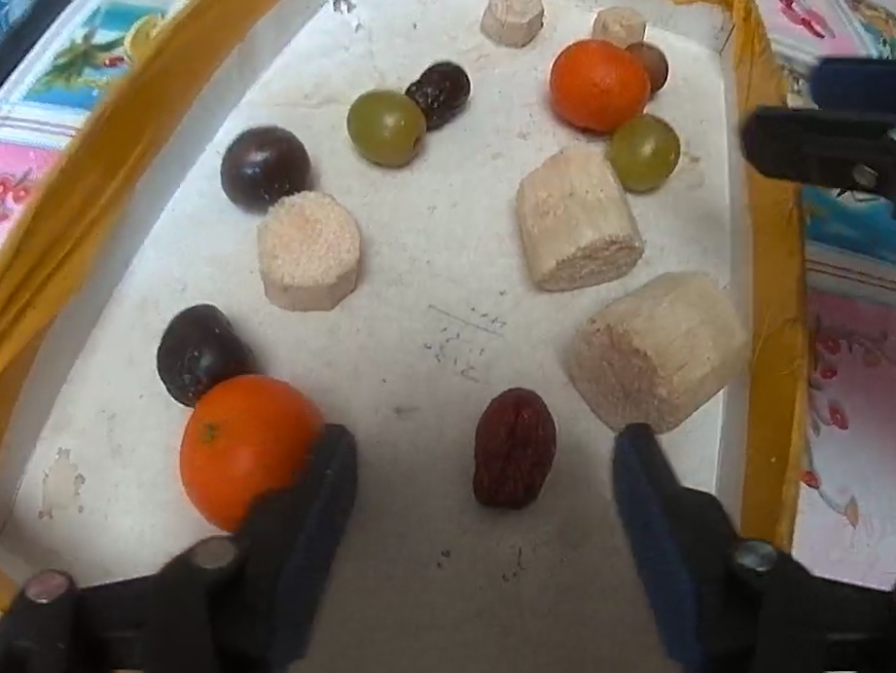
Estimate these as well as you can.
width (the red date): 1.9 centimetres
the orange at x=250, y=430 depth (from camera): 11.5 centimetres
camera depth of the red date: 13.4 centimetres
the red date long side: 2.9 centimetres
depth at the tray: 11.8 centimetres
